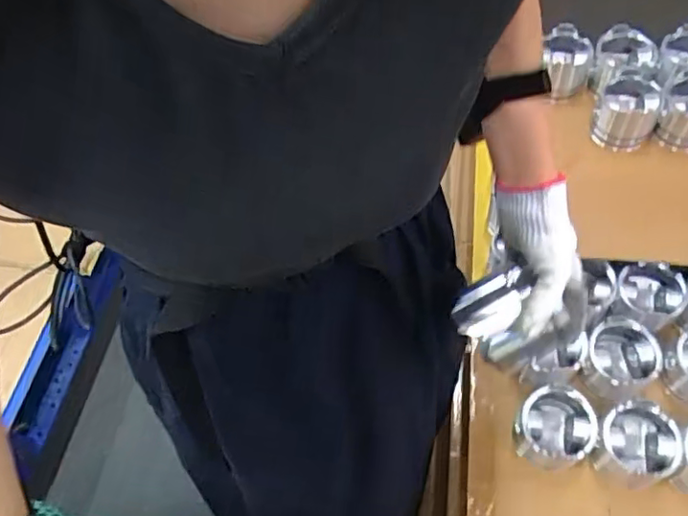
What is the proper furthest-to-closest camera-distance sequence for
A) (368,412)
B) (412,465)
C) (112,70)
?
(412,465) > (368,412) > (112,70)

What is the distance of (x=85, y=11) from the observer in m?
0.215

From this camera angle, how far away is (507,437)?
812 millimetres

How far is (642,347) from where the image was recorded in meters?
0.782

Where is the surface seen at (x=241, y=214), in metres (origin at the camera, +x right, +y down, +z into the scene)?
(-0.051, -0.022, 0.292)

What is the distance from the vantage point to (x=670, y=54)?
952mm

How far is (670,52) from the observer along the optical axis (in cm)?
95.1

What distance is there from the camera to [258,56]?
0.248 meters

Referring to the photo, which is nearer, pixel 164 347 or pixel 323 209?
pixel 323 209

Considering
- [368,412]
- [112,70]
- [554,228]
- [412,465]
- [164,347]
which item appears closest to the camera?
[112,70]

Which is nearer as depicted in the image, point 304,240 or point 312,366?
point 304,240

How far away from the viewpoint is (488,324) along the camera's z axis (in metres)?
0.536

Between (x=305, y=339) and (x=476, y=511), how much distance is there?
0.430m

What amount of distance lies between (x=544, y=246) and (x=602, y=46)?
63.1 centimetres

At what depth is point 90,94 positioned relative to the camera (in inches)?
9.00

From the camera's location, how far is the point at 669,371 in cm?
80.8

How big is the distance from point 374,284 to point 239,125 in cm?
26.6

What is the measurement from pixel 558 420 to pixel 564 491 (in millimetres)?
89

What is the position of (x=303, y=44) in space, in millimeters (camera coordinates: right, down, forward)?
(-17, -91, 251)

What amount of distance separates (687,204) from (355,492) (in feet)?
2.294

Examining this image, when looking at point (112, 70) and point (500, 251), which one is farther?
point (500, 251)

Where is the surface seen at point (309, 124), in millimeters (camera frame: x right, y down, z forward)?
(-16, -62, 275)

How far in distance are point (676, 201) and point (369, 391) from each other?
0.677 meters
